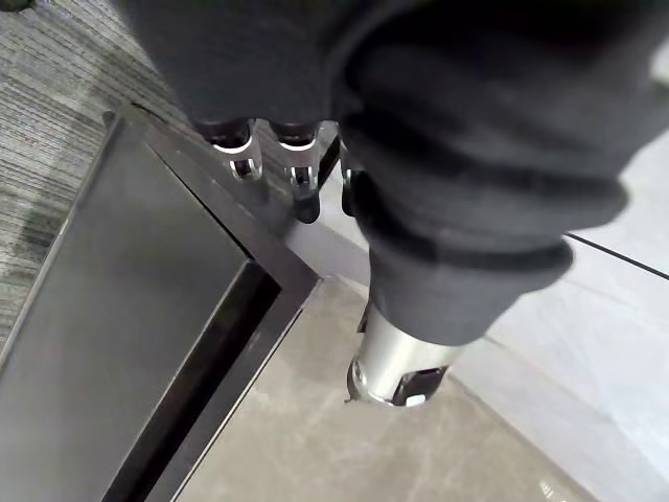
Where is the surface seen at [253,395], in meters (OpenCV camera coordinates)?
(-0.035, 0.053, 0.124)

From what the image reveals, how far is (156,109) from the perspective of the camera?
0.555 m

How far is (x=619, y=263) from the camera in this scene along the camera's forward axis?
1.430 feet

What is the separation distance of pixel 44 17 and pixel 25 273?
41.8 cm

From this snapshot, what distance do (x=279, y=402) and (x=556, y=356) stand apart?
0.469 meters

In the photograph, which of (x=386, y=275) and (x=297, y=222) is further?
(x=297, y=222)

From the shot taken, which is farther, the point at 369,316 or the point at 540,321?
the point at 540,321

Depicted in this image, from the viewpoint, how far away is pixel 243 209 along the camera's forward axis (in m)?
0.161

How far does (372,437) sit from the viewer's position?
0.353ft

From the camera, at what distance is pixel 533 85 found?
0.044 meters

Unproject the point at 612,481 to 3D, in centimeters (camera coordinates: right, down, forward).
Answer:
(33.3, 27.2, 38.4)

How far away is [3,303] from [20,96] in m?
0.369

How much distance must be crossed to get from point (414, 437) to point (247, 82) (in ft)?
0.334

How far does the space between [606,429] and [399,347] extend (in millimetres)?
493

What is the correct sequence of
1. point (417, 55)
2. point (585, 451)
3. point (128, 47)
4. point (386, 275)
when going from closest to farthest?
point (417, 55)
point (386, 275)
point (585, 451)
point (128, 47)

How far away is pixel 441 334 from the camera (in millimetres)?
73

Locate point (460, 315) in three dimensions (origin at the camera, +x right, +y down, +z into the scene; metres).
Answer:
(0.026, 0.012, 0.069)

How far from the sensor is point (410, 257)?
6.1cm

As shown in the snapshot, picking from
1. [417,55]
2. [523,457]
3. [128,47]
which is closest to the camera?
[417,55]

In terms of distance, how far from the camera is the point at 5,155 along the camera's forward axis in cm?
47.1

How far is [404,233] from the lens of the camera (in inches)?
2.41

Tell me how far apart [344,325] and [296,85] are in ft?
0.263

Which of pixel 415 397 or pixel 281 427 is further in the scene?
pixel 281 427
